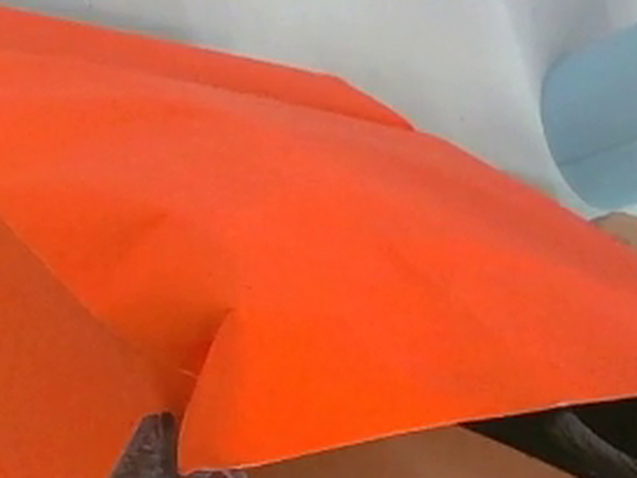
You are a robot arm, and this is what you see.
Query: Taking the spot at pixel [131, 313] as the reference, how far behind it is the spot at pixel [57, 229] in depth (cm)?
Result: 2.3cm
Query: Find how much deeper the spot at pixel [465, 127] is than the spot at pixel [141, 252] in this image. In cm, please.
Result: 43.7cm
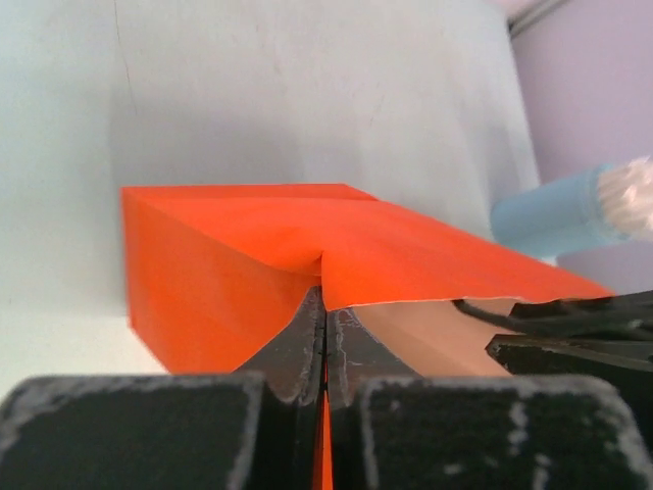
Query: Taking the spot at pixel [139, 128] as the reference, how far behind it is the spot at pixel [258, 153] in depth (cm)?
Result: 6.3cm
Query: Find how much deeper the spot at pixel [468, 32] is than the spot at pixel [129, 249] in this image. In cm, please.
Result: 39.1cm
